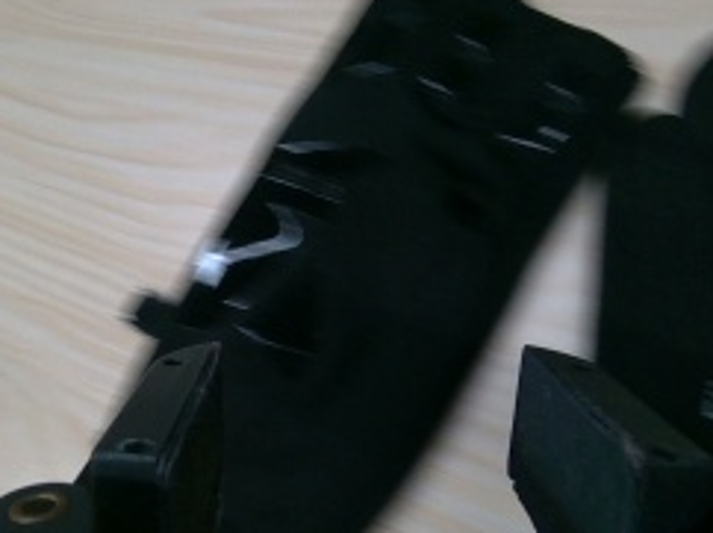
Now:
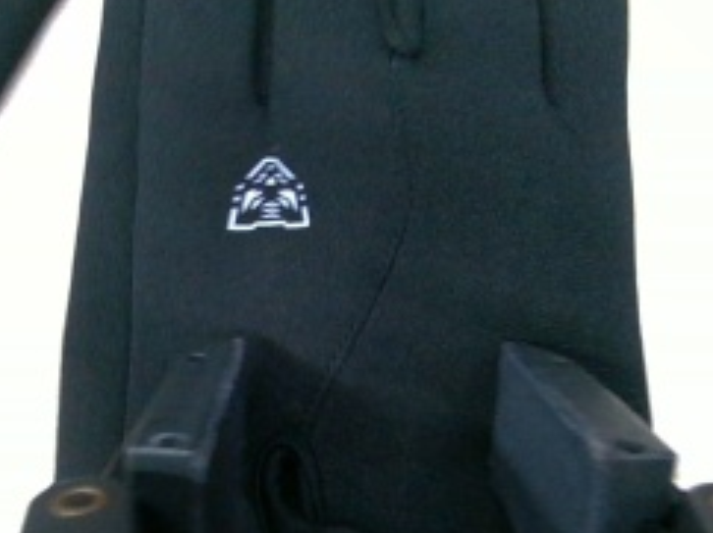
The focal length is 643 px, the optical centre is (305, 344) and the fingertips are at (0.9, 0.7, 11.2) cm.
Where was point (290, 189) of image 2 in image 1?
out of view
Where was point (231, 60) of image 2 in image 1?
[702, 274]
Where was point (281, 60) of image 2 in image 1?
out of view
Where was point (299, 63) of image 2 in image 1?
out of view
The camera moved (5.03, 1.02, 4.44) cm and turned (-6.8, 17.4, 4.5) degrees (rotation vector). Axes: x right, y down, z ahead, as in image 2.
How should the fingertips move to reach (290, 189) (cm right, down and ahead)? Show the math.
Match in image 1: out of view, so can't triangulate
Estimated depth ≈ 9.9 cm
Right of the camera = (x - centre x) · depth / focal length = (290 - 305) · 9.9 / 643 = -0.2 cm
Down from the camera = (y - centre y) · depth / focal length = (189 - 344) · 9.9 / 643 = -2.4 cm
From the fingertips = (right, down, depth) - fingertips = (-0.2, -2.4, 9.9) - (0.9, 0.7, 11.2) = (-1.1, -3.1, -1.3) cm
If I closed now, would that point be between the fingertips? no
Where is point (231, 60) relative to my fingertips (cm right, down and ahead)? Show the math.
Match in image 1: (702, 274)
Lens distortion: small
With the camera's turn undone = (702, 274) rotated by (6.8, -17.4, -4.5) degrees = (466, 188)
Shift in x = 466 - 231 = 235 px
Pixels from centre = 466 - 305 = 161 px
Depth = (focal length · move right - pixels from centre · move ahead) / shift = (643 · 5.03 - 161 · 4.44) / 235 = (3234.29 - 714.84) / 235 = 2519.45 / 235 = 10.7 cm
Right of the camera = (x - centre x) · depth / focal length = (231 - 305) · 10.7 / 643 = -1.2 cm
Down from the camera = (y - centre y) · depth / focal length = (60 - 344) · 10.7 / 643 = -4.7 cm
From the fingertips = (right, down, depth) - fingertips = (-1.2, -4.7, 10.7) - (0.9, 0.7, 11.2) = (-2.1, -5.4, -0.5) cm
If I closed now, would that point be between the fingertips? no
